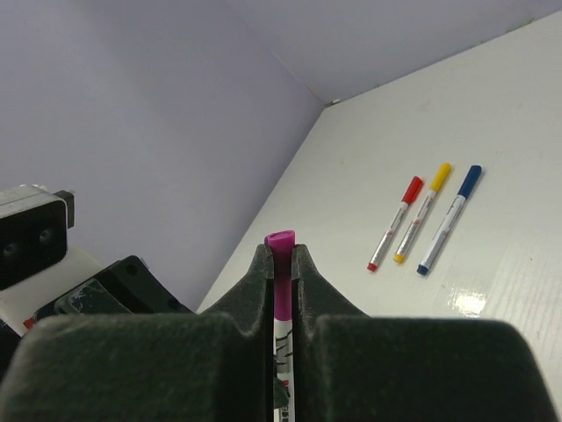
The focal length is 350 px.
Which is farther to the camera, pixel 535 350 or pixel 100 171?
pixel 100 171

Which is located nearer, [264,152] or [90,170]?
[90,170]

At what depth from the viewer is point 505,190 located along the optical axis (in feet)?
1.16

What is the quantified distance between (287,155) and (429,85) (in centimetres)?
40.5

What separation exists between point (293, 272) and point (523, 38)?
56.5 cm

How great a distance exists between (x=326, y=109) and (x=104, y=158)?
1.805 ft

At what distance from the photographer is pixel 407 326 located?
34mm

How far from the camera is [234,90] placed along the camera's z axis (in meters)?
0.83

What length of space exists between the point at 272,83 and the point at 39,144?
1.748ft

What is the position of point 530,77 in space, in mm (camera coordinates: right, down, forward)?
(303, -171, 422)

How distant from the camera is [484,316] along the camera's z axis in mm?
295

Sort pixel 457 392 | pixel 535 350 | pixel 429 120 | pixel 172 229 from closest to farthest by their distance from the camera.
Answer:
pixel 457 392
pixel 535 350
pixel 429 120
pixel 172 229

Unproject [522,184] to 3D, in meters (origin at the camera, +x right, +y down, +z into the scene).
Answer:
(0.237, -0.032, 0.343)

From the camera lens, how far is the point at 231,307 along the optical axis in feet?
0.27

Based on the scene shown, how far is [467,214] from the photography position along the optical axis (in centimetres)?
37.1

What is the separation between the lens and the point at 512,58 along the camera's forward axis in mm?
471

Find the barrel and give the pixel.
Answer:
(283,352)

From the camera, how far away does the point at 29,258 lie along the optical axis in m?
0.18
